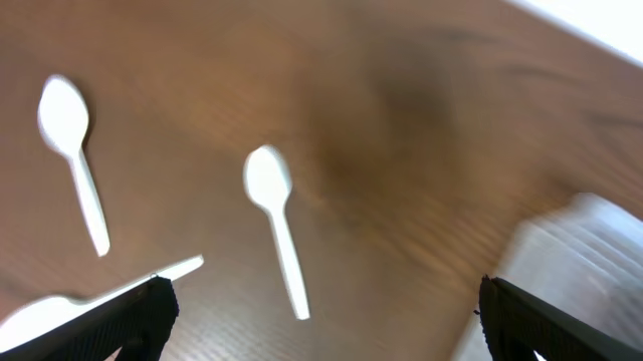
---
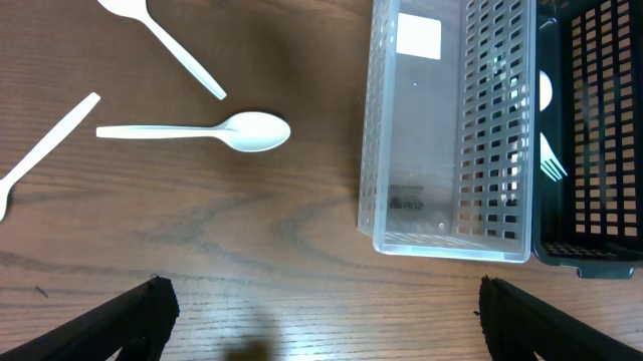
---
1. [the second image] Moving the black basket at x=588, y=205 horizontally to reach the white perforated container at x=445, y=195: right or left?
Left.
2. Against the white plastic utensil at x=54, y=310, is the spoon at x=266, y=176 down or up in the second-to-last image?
Up.
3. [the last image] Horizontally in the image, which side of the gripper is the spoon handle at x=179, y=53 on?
Left.
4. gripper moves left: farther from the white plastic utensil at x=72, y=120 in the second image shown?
No.
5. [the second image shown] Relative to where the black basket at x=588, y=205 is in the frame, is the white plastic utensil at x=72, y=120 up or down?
Up.
